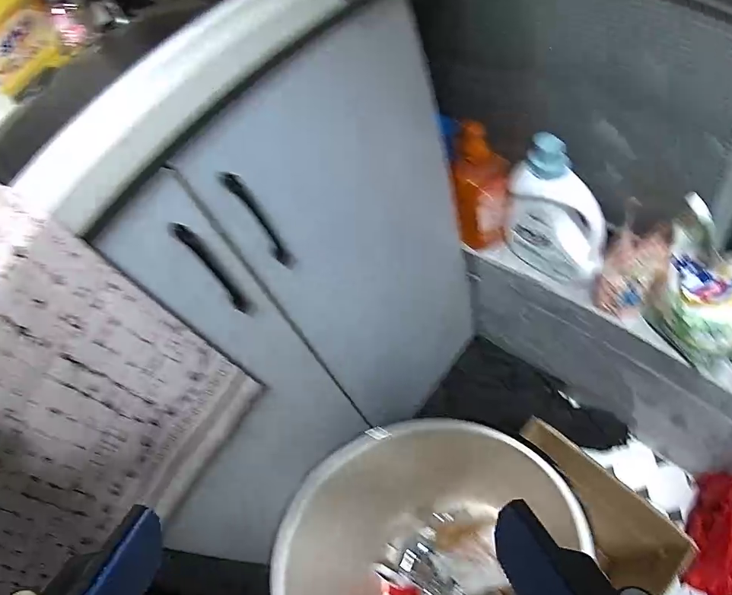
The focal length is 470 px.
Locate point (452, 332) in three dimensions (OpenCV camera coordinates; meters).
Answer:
(0.178, 0.070, 0.952)

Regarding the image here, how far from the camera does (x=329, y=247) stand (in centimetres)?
53.4

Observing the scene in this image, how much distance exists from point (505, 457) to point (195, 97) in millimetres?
360

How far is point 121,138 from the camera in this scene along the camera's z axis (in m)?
0.283

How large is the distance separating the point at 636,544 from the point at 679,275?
1.319 ft

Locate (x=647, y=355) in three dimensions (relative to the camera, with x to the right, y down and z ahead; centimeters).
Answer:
(48.1, 7.8, 68.9)

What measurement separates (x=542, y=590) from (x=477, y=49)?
2.309 ft

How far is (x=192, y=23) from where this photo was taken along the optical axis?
0.373 m

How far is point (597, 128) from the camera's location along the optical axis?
590 mm

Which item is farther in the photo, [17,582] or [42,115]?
[42,115]

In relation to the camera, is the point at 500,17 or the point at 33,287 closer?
the point at 33,287

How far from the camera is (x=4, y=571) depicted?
0.280m

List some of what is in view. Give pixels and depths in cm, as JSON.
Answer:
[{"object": "cardboard box", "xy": [622, 526], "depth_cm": 55.8}]

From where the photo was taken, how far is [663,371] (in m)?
0.681

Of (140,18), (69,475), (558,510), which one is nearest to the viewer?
(558,510)

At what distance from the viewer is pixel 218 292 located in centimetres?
42.8

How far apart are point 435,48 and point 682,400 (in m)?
0.717

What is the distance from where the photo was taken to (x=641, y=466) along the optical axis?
86.6 cm
